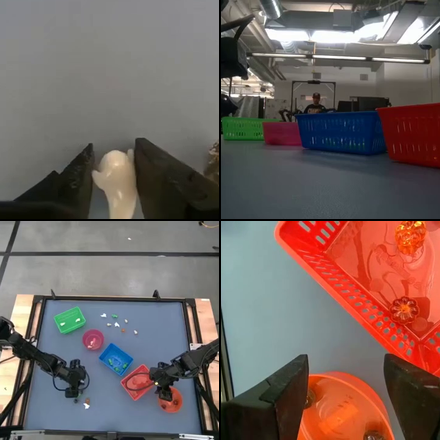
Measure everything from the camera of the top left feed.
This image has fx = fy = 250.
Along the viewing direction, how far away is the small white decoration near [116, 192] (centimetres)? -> 10.1 centimetres
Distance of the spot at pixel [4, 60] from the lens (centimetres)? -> 10.5 centimetres
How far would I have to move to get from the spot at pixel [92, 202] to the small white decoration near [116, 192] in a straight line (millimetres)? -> 12 millimetres
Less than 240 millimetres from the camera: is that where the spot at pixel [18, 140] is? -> Yes
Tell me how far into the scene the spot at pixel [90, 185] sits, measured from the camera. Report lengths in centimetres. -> 9.7 centimetres
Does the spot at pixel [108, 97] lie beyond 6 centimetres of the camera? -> Yes
